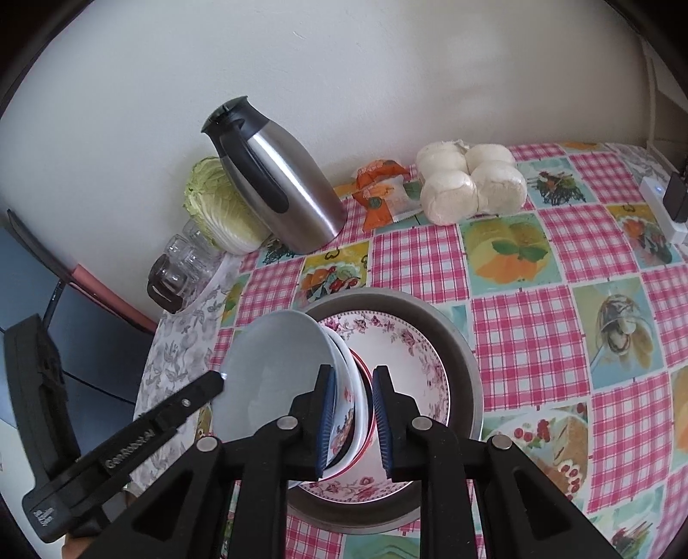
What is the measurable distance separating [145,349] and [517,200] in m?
1.686

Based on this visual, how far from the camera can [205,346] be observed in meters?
0.442

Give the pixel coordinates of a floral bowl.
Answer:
(344, 426)

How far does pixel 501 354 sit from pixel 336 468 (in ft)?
0.621

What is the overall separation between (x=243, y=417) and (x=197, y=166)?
0.417 m

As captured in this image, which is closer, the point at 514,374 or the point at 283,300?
the point at 514,374

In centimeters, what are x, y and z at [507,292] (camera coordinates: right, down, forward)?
(17.3, -1.2, 25.3)

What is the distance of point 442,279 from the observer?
0.298 meters

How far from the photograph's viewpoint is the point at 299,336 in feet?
0.515

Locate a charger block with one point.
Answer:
(671,207)

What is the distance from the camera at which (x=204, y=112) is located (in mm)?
370

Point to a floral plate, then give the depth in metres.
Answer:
(413, 361), 0.231 metres

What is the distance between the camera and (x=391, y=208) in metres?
0.352

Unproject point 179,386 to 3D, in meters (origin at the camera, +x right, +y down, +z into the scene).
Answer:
(-0.335, 0.164, 0.425)

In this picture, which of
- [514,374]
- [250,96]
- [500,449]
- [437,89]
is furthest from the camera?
[250,96]

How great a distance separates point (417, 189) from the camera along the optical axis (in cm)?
38.5

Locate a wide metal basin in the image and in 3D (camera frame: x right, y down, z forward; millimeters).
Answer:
(460, 344), at (90, 34, 198)

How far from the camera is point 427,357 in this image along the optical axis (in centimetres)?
21.7

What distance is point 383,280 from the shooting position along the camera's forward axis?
334 millimetres

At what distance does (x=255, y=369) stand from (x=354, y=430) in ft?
0.271

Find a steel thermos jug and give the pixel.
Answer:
[275, 176]

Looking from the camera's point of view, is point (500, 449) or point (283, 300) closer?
point (500, 449)
